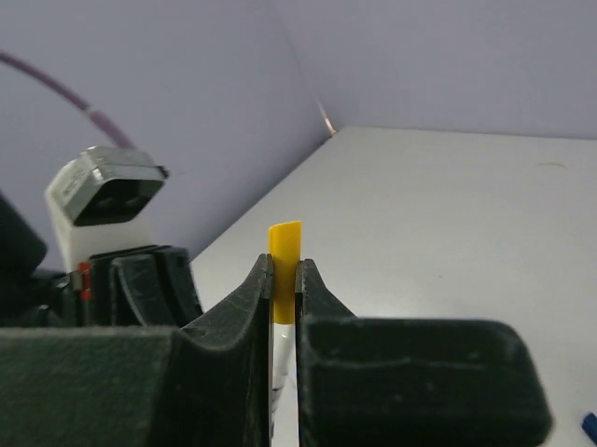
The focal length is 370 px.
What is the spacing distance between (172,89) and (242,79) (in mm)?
161

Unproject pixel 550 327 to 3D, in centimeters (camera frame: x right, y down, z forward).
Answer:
(25.2, 11.0, 37.3)

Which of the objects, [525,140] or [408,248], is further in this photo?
[525,140]

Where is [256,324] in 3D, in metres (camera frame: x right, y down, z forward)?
(-0.011, 0.023, 0.083)

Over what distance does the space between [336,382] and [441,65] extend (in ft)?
2.30

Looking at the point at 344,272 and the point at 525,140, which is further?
the point at 525,140

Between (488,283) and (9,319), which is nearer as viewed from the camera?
(9,319)

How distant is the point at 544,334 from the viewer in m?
0.37

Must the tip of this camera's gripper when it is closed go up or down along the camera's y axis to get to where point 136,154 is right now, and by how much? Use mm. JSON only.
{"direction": "up", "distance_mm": 55}

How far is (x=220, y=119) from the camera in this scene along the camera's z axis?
79.2 cm

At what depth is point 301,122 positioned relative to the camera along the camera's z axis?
931 mm

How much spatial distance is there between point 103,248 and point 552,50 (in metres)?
0.59

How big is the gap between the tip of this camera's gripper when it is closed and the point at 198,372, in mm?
110

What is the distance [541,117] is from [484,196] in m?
0.16

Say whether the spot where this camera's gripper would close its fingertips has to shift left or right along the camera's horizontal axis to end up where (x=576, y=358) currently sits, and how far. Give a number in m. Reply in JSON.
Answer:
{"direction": "right", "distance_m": 0.258}

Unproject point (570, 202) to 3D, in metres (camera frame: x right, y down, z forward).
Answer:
(0.346, -0.024, 0.475)

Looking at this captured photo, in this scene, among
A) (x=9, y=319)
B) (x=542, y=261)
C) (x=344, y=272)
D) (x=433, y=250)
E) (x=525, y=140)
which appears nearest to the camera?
(x=9, y=319)

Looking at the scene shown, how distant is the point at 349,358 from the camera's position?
0.104 feet

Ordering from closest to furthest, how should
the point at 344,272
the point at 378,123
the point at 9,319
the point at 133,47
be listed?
the point at 9,319
the point at 344,272
the point at 133,47
the point at 378,123

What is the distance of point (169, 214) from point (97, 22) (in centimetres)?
36.4

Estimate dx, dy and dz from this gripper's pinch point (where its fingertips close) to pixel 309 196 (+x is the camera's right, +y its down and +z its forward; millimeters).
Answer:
(10, -68, 609)

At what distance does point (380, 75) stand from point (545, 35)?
1.005 ft

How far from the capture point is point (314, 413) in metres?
0.03

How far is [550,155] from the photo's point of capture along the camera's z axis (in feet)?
1.81

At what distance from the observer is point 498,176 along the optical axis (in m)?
0.57

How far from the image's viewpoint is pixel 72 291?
7.52 inches

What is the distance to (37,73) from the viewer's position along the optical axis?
22.80 inches
